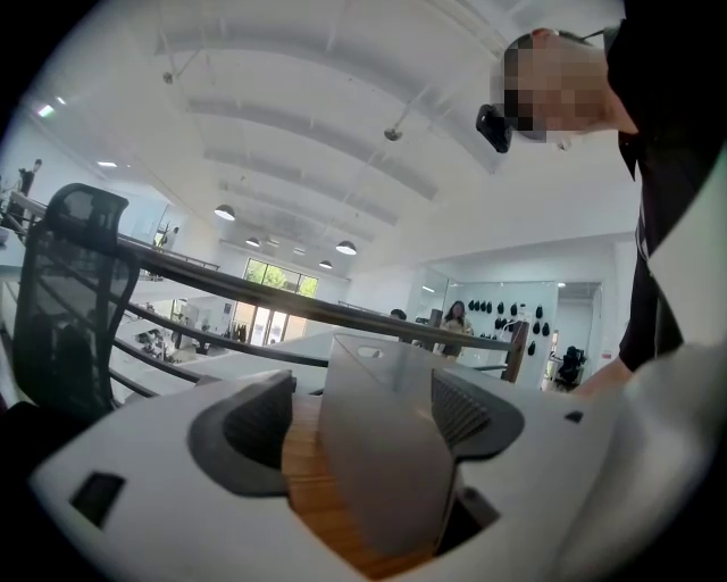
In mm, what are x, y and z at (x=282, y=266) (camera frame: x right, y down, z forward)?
(-3229, -848, 6287)

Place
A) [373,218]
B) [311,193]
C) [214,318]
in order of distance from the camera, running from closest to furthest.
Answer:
[311,193] < [373,218] < [214,318]

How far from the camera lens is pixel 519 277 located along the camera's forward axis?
9.716 feet

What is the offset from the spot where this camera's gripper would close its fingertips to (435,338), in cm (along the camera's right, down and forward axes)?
(36.5, 21.1, 74.1)

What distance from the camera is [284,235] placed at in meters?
6.046

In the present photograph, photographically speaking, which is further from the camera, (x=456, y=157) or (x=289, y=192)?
(x=289, y=192)

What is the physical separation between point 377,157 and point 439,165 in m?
1.154

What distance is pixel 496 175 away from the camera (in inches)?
79.39

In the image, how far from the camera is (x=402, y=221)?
4456mm

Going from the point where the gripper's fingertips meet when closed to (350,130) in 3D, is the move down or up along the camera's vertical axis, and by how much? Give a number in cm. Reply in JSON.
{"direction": "up", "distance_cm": 274.4}

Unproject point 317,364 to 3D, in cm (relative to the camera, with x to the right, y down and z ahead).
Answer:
(-19.2, 30.7, 64.6)

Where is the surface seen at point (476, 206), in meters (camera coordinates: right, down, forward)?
(1.808, -1.333, 2.345)

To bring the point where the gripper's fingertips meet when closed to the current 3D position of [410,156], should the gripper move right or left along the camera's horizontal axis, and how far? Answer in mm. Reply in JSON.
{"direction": "right", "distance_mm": 807}

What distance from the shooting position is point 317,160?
10.302 ft

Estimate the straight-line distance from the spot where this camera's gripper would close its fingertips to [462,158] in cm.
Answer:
342.9

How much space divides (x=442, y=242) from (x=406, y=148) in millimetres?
1792

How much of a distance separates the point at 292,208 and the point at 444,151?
452.1cm

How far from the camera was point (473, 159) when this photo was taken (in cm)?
197.6

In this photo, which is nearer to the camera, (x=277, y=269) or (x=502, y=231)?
(x=502, y=231)

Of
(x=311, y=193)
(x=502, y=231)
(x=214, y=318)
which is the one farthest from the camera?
(x=214, y=318)

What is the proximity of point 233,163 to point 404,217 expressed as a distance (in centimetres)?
469.8

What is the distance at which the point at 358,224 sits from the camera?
535.3 centimetres

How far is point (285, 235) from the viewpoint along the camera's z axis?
19.907ft

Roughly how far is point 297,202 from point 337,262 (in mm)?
3042

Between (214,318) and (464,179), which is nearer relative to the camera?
(464,179)

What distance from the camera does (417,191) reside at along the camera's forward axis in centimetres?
324.6

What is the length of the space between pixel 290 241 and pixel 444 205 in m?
5.399
